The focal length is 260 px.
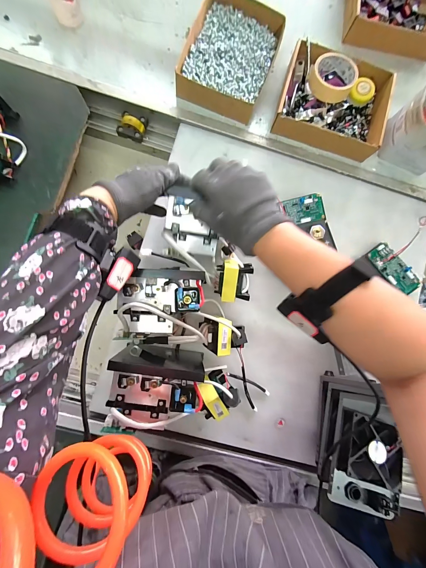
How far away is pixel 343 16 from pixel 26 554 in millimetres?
945

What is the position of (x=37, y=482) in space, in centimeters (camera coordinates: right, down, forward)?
(-10.9, 12.3, 16.1)

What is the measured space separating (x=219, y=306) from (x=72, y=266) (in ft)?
0.994

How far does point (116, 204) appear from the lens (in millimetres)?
306

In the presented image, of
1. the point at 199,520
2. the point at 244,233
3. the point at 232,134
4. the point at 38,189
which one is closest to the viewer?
the point at 199,520

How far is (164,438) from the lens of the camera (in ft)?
1.558

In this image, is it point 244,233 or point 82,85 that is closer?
point 244,233

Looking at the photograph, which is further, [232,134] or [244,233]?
[232,134]

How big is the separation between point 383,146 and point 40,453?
74.7cm

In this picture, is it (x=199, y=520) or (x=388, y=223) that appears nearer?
(x=199, y=520)

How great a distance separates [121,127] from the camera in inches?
21.83

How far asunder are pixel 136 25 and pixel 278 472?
927mm

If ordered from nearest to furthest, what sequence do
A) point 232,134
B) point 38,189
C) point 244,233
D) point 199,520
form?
1. point 199,520
2. point 244,233
3. point 38,189
4. point 232,134

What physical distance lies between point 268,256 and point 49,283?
0.718 feet

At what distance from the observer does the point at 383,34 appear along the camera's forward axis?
0.595 meters

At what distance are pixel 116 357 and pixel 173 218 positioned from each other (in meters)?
0.255

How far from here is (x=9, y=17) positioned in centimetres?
52.3

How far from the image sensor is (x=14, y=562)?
6.9cm

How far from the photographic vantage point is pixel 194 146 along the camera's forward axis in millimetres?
549

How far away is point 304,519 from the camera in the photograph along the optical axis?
0.224 metres

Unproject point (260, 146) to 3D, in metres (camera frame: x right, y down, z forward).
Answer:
(0.102, -0.292, 0.552)

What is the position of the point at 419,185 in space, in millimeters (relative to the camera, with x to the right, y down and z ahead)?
(475, -228, 598)

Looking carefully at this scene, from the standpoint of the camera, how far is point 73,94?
50.9 centimetres
